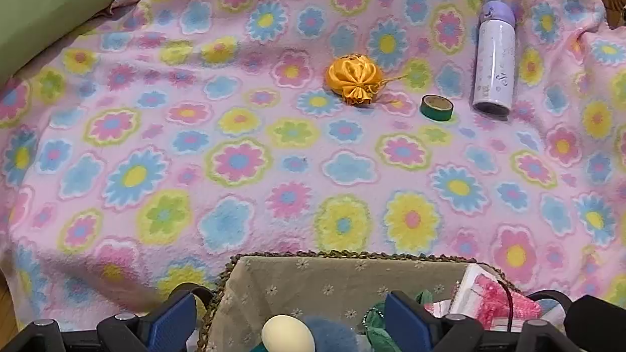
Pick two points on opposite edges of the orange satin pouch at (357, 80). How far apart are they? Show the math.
Real span: about 8.0 cm
Edge pixels: (330, 64), (379, 93)
Apparent span = sqrt((379 - 330)^2 + (93 - 64)^2) = 57 px
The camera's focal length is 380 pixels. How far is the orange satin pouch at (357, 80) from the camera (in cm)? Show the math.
Depth = focal length * real span / apparent span = 380 * 8.0 / 57 = 53.3 cm
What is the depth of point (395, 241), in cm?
31.4
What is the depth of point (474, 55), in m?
0.52
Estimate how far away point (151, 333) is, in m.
0.10
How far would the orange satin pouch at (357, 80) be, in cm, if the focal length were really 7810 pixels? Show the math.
Depth = focal length * real span / apparent span = 7810 * 8.0 / 57 = 1096.1 cm
